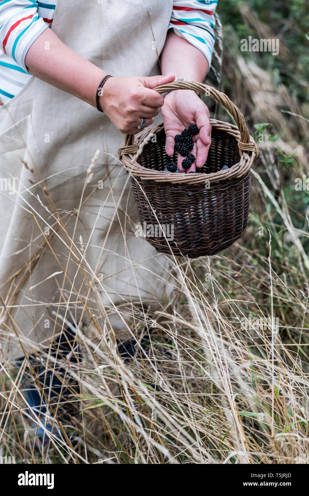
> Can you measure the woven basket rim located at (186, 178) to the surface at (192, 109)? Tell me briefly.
Looks like 23.9 cm.
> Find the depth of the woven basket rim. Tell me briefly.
104.9 cm from the camera.
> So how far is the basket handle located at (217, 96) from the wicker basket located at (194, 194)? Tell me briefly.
Looks like 19.3 cm.
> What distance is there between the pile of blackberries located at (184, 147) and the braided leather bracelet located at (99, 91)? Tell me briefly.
Estimated: 22.3 cm.
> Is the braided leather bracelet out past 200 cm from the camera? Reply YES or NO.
NO
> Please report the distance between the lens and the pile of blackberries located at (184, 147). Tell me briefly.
Estimated at 122.7 cm.
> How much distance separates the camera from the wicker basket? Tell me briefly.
Looks like 108.2 cm.
